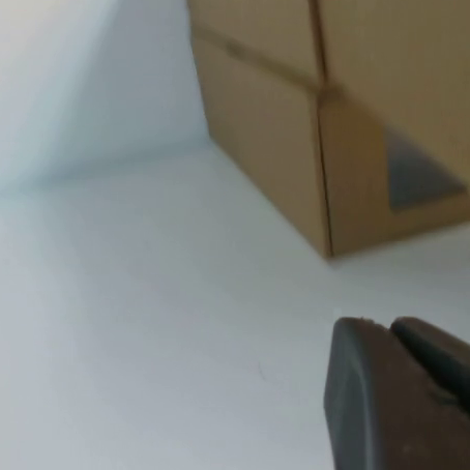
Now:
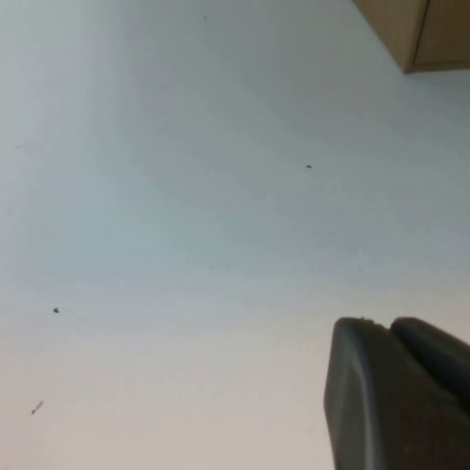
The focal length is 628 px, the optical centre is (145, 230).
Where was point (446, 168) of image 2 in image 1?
hidden
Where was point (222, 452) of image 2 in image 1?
out of view
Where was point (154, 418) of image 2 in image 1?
out of view
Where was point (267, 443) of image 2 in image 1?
out of view
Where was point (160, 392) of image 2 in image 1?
out of view
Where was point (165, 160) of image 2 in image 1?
[138, 422]
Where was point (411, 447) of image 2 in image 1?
on the gripper
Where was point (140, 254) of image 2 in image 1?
out of view
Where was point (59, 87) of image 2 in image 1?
[31, 362]
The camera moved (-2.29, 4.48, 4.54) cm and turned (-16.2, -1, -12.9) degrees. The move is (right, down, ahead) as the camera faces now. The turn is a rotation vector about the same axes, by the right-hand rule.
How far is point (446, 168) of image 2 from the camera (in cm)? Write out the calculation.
In image 1: hidden, so can't triangulate
Depth by eye: about 34.9 cm
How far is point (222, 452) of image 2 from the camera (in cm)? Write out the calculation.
In image 1: out of view, so can't triangulate
Depth by eye: about 23.8 cm
